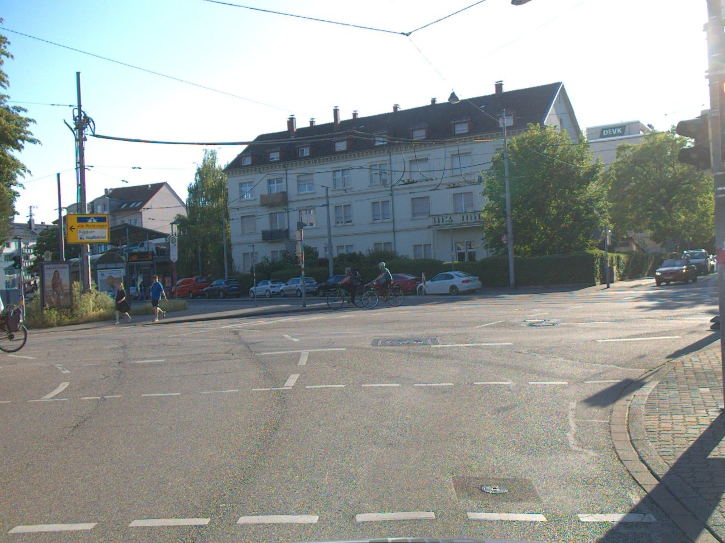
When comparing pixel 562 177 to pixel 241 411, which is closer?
pixel 241 411

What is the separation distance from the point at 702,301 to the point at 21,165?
2843 centimetres

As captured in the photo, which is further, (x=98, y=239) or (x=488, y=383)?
(x=98, y=239)

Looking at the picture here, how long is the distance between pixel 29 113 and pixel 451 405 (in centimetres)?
3316

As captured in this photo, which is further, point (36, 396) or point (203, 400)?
point (36, 396)

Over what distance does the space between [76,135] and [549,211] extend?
29825mm

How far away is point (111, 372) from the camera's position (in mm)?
11919

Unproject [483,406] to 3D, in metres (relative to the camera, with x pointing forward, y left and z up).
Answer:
(7.86, -1.30, -1.39)

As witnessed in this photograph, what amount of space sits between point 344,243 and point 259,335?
58640 mm

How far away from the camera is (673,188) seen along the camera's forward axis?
75.7 metres

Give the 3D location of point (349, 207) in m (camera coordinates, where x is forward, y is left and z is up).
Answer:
(74.56, 1.33, 6.19)

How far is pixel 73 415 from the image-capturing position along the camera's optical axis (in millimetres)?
8278

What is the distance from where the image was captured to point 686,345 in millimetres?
12026

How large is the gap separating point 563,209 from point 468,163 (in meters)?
20.5

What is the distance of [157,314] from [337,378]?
2257 cm

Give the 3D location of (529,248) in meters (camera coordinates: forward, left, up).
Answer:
(49.27, -11.36, 1.50)

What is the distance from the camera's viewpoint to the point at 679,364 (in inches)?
379

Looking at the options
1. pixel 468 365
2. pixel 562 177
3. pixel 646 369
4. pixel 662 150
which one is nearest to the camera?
pixel 646 369

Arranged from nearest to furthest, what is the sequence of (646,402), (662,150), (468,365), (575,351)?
(646,402)
(468,365)
(575,351)
(662,150)

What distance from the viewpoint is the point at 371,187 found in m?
73.0

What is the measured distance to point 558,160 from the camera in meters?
50.1

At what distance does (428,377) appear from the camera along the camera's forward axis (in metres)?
9.78

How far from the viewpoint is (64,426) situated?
7.69 m
